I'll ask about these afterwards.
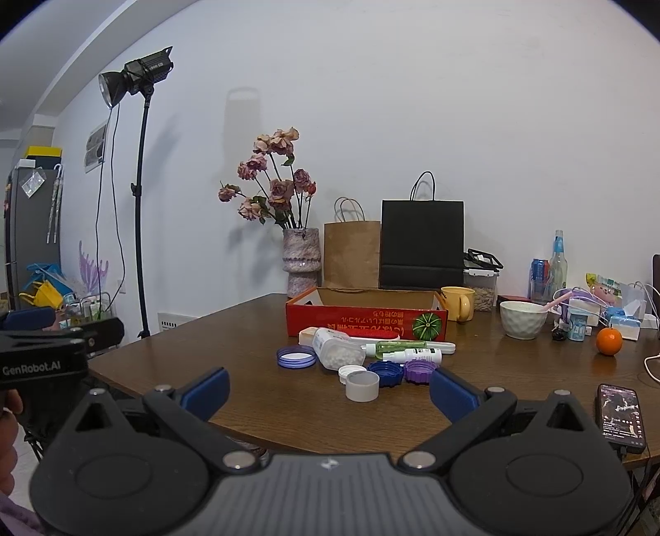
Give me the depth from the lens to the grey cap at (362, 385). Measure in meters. 0.370m
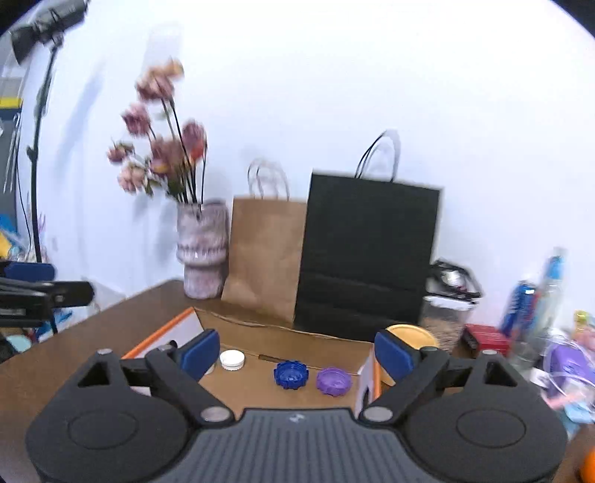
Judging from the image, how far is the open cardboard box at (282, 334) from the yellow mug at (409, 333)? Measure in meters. 0.220m
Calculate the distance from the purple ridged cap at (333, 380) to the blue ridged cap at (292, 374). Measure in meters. 0.063m
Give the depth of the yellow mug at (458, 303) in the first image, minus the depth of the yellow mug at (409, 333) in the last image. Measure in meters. 0.278m
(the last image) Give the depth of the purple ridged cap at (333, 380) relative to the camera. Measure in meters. 0.394m
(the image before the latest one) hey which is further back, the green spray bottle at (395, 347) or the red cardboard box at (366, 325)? the red cardboard box
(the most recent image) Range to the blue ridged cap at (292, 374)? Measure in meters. 0.398m
